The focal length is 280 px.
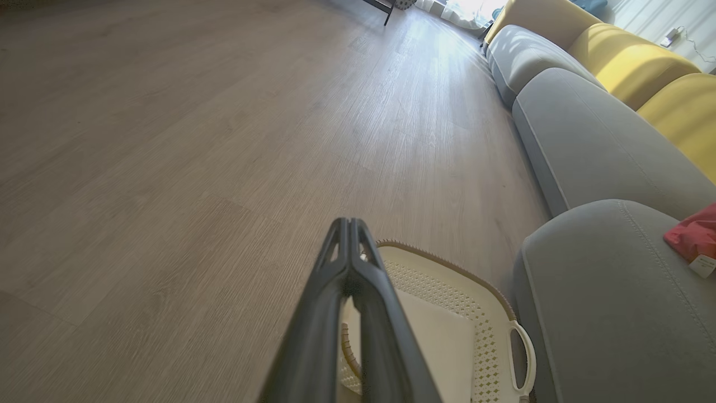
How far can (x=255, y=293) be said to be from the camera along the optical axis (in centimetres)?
50.1

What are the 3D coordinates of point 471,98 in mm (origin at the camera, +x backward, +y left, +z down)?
(-1669, -717, -585)

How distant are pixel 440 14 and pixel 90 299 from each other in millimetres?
3960

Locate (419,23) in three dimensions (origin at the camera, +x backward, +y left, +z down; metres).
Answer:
(-2.657, -0.634, -1.671)

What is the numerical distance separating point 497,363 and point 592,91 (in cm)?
129.8

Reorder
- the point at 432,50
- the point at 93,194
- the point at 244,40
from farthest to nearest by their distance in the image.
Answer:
the point at 432,50, the point at 244,40, the point at 93,194

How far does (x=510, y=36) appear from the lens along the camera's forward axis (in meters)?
2.089

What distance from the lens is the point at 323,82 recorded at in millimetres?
1147

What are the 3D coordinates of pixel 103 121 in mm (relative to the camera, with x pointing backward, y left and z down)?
(-642, 616, -174)

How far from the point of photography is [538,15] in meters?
2.283

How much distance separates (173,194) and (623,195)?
116.0 centimetres

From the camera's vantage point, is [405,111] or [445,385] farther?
[405,111]

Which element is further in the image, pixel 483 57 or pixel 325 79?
pixel 483 57

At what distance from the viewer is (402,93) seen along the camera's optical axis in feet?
4.450

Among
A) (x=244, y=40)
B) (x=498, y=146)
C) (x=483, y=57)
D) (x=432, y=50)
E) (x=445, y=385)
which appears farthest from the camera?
(x=483, y=57)

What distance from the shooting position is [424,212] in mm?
812

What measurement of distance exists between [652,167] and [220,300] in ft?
3.764

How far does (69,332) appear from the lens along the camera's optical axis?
0.372m

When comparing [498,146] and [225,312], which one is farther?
[498,146]

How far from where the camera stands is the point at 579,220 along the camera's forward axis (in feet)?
1.823

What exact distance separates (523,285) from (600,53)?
7.399 feet

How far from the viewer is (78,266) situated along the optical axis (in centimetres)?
43.2

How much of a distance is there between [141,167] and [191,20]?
0.885 meters
